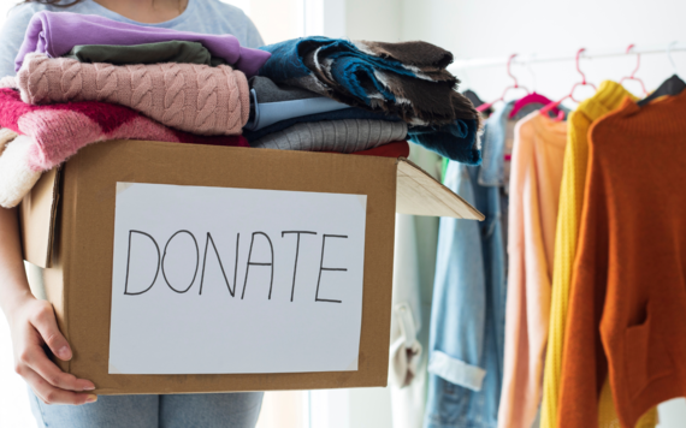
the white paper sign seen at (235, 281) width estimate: 30 centimeters
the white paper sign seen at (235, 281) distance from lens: 74 centimeters
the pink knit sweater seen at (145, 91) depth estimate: 72 centimeters
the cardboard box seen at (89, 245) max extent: 54 centimeters
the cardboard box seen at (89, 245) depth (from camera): 70 centimeters
